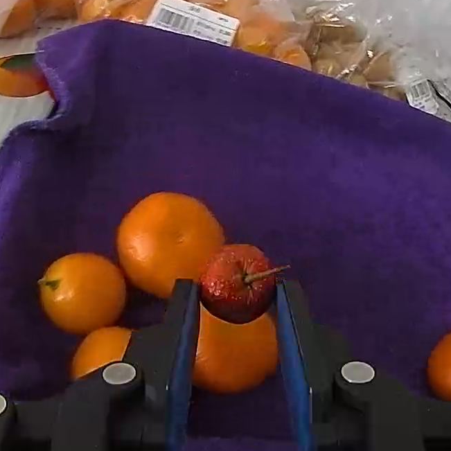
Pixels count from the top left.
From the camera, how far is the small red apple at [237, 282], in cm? 11.0 cm.
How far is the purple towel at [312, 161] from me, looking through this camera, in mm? 249 mm.
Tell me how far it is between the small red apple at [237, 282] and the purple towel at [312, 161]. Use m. 0.151 m.
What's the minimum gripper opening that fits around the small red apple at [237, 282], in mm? 20 mm.
